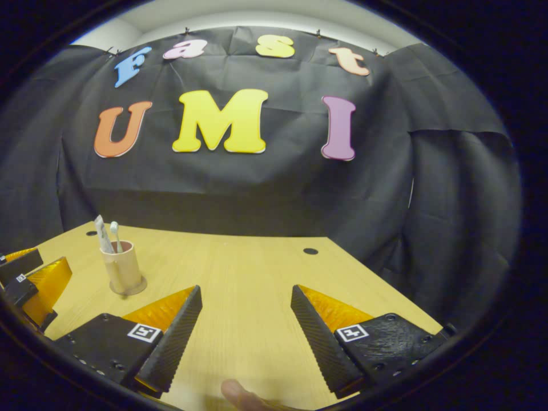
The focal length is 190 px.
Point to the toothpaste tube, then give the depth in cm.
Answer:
(101, 227), 20.3 cm

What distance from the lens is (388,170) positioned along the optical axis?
2.141ft

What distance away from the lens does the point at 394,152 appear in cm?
63.4

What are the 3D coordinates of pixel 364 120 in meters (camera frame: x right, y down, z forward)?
(0.375, -0.382, 0.591)

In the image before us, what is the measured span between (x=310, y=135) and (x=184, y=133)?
1.442 ft

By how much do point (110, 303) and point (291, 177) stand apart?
0.64 m

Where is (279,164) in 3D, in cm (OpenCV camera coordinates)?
(2.1, -15.7, 59.8)

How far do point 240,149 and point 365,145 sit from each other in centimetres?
47.8

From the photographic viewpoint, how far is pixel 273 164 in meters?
0.60

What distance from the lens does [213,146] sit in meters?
0.56

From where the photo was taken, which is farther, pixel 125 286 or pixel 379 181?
pixel 379 181

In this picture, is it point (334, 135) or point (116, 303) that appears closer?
point (116, 303)

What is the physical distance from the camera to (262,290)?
13.05 inches

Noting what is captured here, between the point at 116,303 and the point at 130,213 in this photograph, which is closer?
the point at 116,303

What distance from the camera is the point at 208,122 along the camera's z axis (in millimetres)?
541

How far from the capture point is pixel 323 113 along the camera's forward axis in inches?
22.54

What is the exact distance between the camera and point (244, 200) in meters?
0.61

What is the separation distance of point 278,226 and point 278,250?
0.13m

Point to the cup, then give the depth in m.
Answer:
(121, 272), 0.217 m
